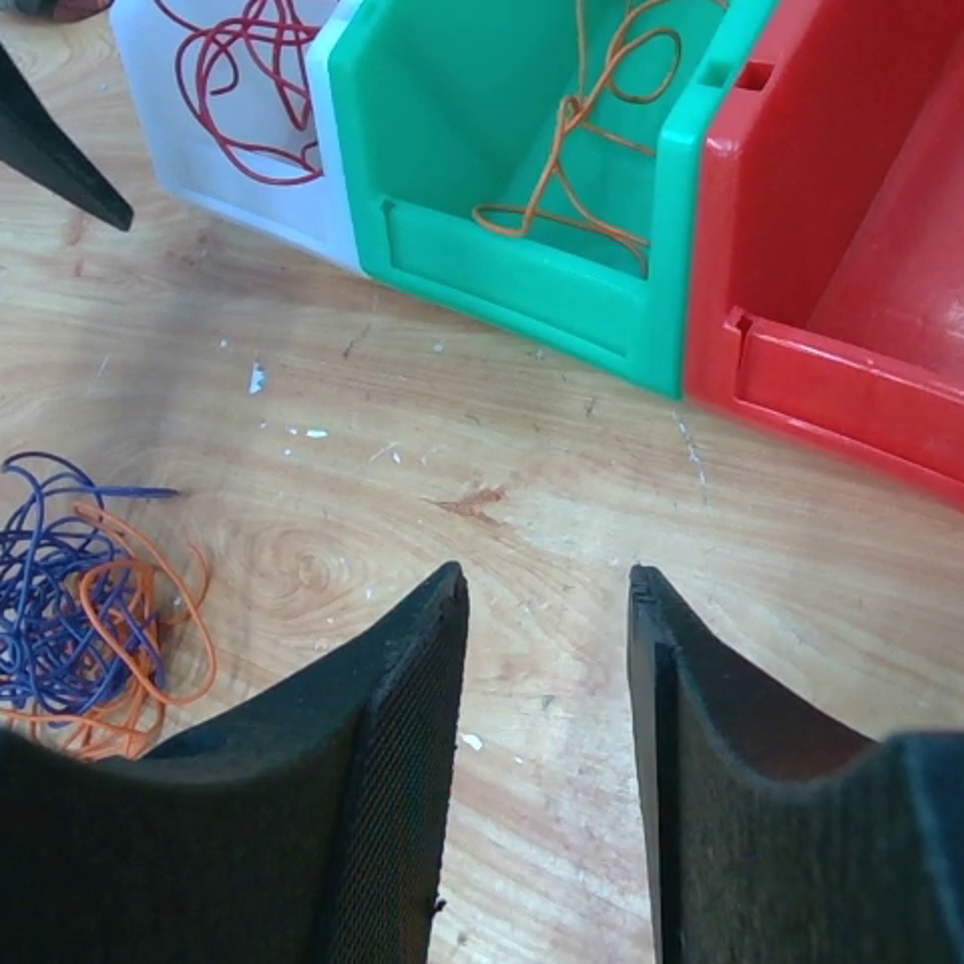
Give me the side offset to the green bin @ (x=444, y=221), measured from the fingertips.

Left by 34 millimetres.

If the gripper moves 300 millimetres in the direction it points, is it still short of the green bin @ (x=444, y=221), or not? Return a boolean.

False

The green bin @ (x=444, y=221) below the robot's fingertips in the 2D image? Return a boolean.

False.

